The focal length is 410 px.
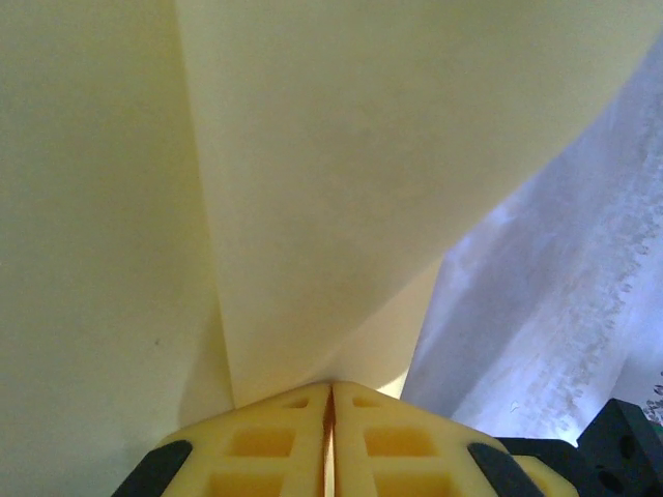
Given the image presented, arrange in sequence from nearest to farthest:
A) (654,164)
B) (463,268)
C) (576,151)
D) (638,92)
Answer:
1. (463,268)
2. (576,151)
3. (638,92)
4. (654,164)

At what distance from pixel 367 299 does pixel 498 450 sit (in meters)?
0.038

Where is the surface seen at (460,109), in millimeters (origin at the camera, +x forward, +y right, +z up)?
(89, 30, 31)

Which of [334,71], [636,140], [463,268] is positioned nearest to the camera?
[334,71]

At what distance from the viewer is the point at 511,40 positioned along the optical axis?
0.314 feet

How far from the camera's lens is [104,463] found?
0.203ft

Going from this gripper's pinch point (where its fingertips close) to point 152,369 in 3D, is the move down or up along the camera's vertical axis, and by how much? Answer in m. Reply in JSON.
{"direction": "up", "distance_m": 0.016}

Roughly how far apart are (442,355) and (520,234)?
5.1 centimetres

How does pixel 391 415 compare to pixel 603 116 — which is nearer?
pixel 391 415

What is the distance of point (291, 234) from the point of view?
6.9cm

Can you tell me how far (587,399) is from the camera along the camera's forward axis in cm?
40.1

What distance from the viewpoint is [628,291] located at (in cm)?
34.2

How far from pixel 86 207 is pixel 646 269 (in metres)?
0.462

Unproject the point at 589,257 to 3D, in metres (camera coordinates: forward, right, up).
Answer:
(0.218, 0.144, -0.003)

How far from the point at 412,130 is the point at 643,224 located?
29.5 cm

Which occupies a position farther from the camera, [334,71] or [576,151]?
[576,151]

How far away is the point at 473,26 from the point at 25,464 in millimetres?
108

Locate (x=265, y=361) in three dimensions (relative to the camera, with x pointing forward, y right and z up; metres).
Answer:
(0.076, -0.011, -0.021)

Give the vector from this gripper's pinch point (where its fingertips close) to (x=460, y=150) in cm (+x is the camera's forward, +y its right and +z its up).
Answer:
(0.1, 3.1, 5.8)

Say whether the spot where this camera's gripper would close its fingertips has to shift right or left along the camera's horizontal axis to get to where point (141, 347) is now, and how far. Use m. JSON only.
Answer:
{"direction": "left", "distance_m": 0.028}

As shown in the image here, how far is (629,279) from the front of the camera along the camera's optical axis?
32.6 cm

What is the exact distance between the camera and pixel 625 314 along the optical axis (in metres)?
0.378

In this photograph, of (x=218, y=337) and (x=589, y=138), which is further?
(x=589, y=138)

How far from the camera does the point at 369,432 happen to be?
70 millimetres

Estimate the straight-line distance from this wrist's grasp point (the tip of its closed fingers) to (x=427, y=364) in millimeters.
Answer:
45

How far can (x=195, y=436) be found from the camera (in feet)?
0.214

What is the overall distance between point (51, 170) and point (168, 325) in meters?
0.027
